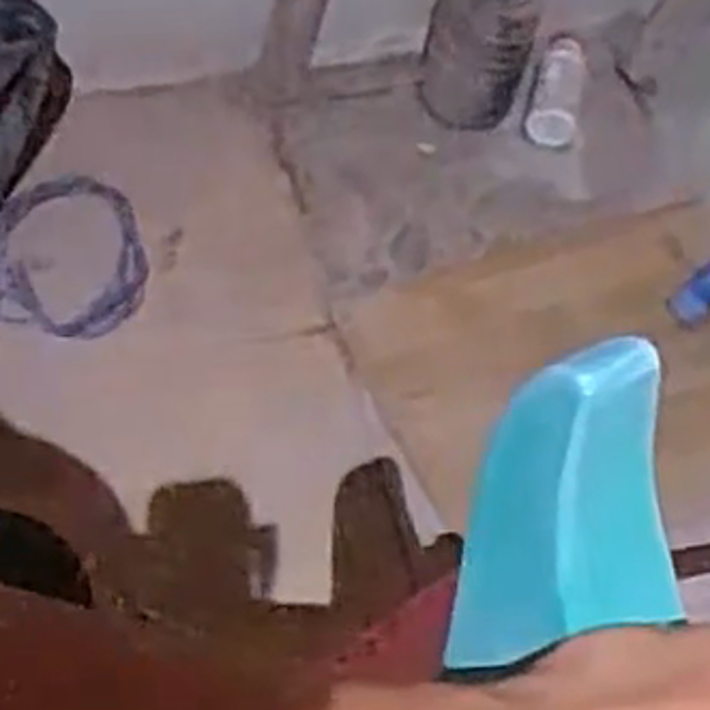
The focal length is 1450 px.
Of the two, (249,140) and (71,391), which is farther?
(249,140)

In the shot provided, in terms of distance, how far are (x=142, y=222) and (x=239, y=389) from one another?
0.678 ft

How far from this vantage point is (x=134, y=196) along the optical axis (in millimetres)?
1406

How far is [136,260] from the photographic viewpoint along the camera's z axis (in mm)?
1317

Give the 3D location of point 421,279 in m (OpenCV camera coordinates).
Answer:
(0.062, -0.071, 1.379)

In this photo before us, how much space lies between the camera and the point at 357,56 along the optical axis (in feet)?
4.903

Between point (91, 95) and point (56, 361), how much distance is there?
0.295 m

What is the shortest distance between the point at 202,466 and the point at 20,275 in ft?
0.786

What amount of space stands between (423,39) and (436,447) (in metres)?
0.456

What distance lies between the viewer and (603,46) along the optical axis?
5.234 ft

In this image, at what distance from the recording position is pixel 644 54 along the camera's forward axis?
158.6 centimetres

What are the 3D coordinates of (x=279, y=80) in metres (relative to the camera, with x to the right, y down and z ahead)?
(-0.078, -0.285, 1.494)

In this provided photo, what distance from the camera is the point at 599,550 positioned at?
0.397m

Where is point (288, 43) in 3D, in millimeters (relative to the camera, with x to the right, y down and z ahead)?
(-68, -318, 1472)

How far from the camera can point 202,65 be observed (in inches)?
57.79

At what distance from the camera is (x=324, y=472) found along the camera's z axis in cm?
131.1

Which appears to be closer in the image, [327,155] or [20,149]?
[20,149]

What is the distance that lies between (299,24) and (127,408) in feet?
1.428

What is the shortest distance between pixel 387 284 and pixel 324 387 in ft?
0.410

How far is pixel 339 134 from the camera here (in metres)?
1.479

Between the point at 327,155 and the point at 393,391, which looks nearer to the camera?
the point at 393,391
